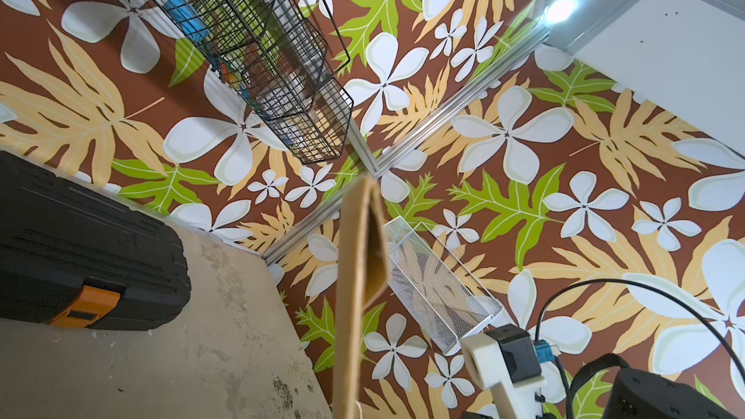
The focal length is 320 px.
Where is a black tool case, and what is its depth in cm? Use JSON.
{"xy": [13, 245], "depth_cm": 26.4}
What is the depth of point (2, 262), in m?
0.252
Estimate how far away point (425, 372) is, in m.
0.690
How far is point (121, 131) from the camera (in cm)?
48.1
